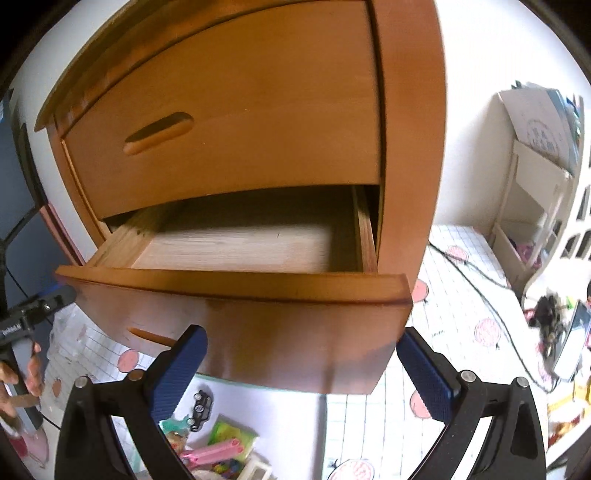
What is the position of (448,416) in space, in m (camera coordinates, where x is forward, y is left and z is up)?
(0.053, -0.054, -0.056)

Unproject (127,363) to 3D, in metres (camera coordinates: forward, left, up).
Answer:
(0.361, 0.374, -0.231)

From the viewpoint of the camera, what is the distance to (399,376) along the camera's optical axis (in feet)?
0.980

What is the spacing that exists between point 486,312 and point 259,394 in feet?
1.498

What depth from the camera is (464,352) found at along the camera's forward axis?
295mm

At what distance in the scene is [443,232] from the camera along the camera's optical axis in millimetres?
539

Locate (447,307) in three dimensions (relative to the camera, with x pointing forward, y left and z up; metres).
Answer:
(0.374, -0.296, -0.096)

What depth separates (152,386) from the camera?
6.0cm

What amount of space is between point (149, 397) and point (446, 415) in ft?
0.346

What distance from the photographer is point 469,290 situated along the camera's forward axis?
388mm

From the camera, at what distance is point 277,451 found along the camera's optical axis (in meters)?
0.237

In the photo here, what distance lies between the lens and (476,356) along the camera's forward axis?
28.1 cm

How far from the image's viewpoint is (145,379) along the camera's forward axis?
6.2cm

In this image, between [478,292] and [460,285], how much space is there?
0.049 m

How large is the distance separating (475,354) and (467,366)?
3.1 cm

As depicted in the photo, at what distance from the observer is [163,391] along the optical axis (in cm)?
6.4

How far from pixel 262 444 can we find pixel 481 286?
0.524 meters
